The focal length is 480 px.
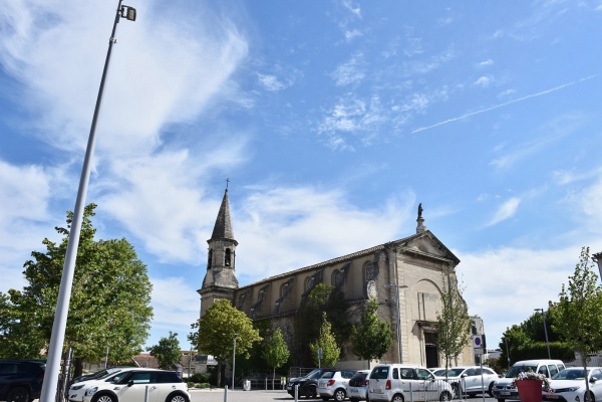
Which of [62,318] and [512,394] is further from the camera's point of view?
[512,394]

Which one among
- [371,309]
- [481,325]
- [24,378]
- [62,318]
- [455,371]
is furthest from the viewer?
[481,325]

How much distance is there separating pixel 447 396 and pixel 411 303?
22.8 meters

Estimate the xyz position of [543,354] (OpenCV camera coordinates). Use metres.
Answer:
(25.79, 16.29, 50.56)

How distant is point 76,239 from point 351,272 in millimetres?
35593

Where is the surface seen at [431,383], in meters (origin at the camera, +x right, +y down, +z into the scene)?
(4.94, 6.86, 17.91)

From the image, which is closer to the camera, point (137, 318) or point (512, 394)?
point (512, 394)

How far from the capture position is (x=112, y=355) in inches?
1318

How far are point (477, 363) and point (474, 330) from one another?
3331 mm

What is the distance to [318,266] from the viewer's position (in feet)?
151

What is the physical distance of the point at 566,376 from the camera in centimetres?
1777

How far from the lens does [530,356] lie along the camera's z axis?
171ft

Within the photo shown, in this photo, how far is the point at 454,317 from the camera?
3641 centimetres

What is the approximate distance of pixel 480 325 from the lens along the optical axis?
159 feet

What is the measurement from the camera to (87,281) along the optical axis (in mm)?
18547

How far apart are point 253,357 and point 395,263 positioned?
1478 centimetres

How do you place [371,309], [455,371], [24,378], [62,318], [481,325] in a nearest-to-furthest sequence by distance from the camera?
[62,318] → [24,378] → [455,371] → [371,309] → [481,325]

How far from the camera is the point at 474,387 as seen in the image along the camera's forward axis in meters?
23.4

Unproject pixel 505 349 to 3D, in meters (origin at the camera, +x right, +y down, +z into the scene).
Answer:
(25.09, 18.19, 58.38)

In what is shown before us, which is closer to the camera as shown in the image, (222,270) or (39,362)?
(39,362)

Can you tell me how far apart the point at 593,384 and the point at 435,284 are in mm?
27502

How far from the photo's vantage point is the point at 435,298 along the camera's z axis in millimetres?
42969

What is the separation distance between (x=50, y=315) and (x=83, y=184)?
11157 millimetres
